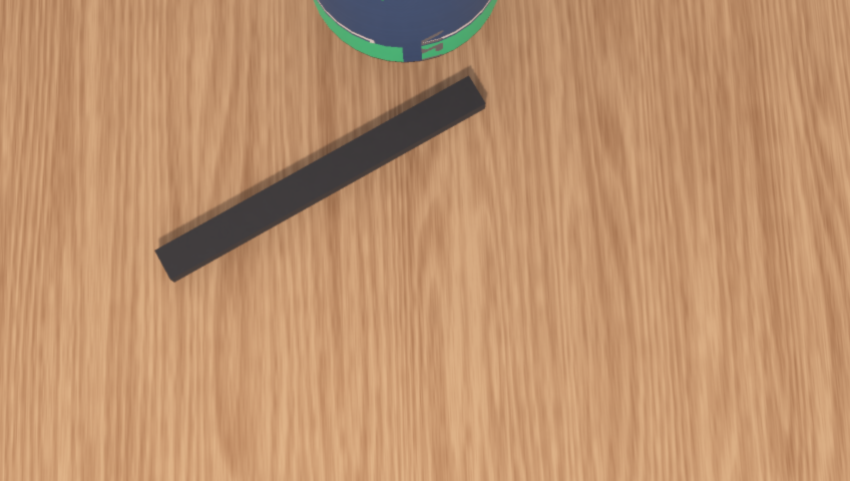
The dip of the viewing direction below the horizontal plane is 80°.
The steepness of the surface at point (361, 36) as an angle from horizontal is 90°.
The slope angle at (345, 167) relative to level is 0°.
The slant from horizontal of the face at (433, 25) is 90°.
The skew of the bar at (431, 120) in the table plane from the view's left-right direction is 30°.
